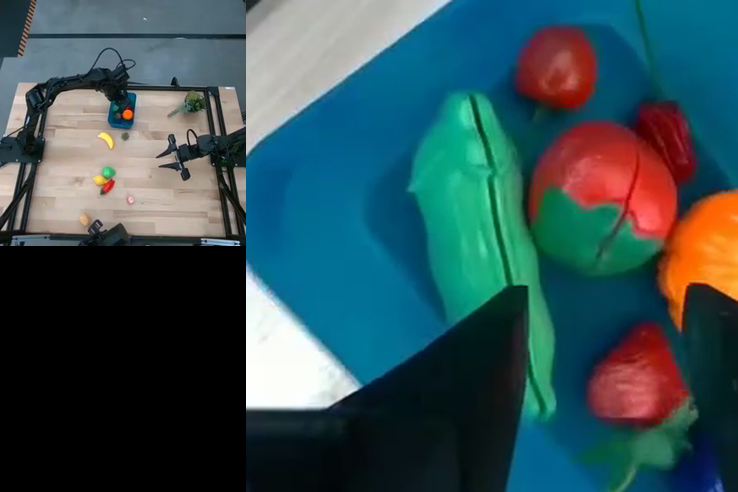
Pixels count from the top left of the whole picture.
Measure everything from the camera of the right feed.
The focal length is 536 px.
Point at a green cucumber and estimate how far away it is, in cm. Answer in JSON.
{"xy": [478, 230], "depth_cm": 14.5}
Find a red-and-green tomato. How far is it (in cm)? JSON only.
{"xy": [603, 197], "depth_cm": 14.1}
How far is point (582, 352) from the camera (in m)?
0.17
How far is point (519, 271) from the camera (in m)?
0.15
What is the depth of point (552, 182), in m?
0.14
